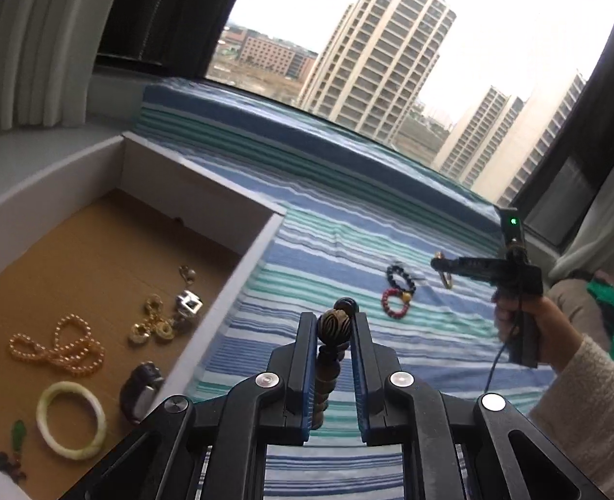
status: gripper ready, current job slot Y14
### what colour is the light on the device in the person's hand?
bright green

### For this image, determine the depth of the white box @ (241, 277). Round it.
29 cm.

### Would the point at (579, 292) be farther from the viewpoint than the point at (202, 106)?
Yes.

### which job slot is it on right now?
it's on job slot Y14.

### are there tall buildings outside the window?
yes, a few tall buildings can be seen through the window.

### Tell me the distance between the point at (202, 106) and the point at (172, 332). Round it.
55 cm.

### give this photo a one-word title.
jewelry

